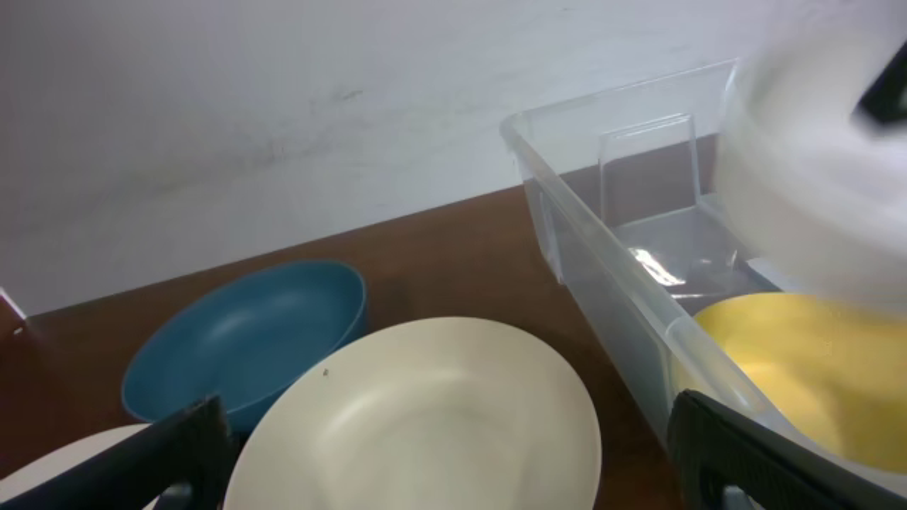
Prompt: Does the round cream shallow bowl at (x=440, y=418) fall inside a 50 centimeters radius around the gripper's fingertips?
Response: Yes

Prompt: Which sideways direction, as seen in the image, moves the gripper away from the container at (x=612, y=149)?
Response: left

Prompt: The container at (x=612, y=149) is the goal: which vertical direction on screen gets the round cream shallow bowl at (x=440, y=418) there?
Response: up

